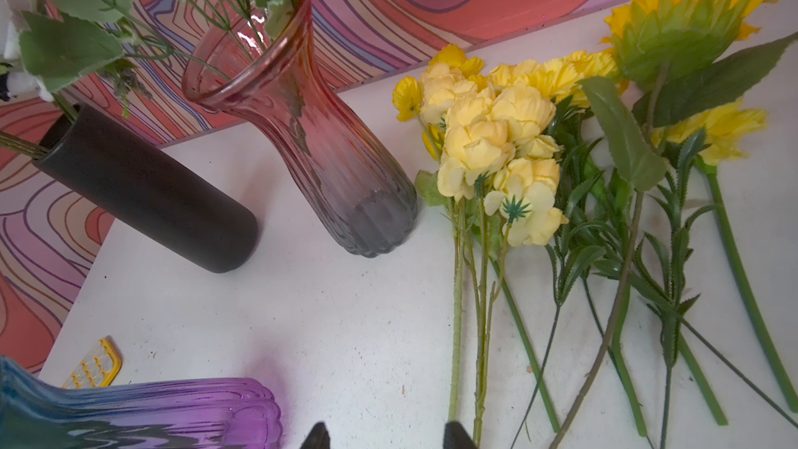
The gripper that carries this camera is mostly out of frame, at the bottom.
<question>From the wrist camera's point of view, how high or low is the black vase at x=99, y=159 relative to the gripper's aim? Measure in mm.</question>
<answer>Up by 35 mm.</answer>
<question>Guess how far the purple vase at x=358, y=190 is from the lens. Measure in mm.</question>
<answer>About 282 mm.</answer>
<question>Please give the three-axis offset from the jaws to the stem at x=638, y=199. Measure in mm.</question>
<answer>Right by 184 mm, up by 24 mm, forward by 160 mm.</answer>
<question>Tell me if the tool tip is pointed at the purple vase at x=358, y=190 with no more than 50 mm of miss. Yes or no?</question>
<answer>Yes.</answer>
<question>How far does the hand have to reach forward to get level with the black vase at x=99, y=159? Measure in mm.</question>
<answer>About 251 mm.</answer>
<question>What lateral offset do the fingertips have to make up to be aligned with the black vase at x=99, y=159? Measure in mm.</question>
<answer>Left by 284 mm.</answer>
